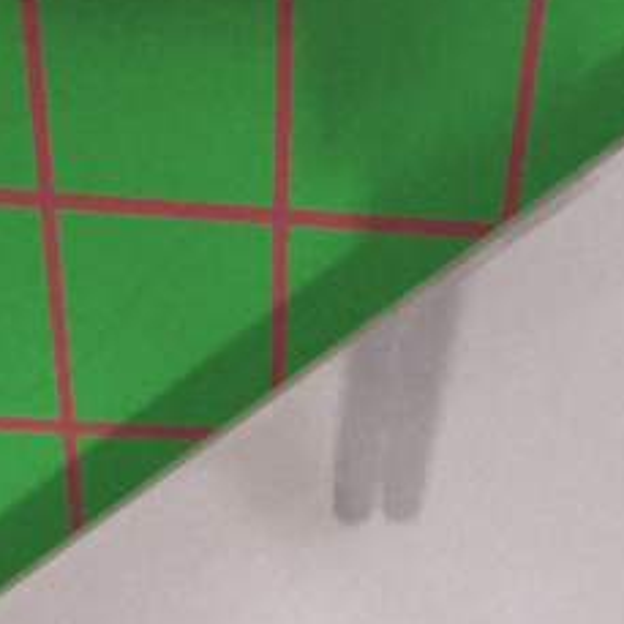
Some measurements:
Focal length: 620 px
The direct distance between the surface at (429, 393) and the tray located at (584, 540) works out to 0.052 m.
The Euclidean distance from the surface at (167, 478) to the surface at (246, 374) measures 0.029 m.
Measured from the camera, the tray located at (584, 540) is 0.132 m away.
From the lens, the surface at (429, 393) is about 0.132 m away.
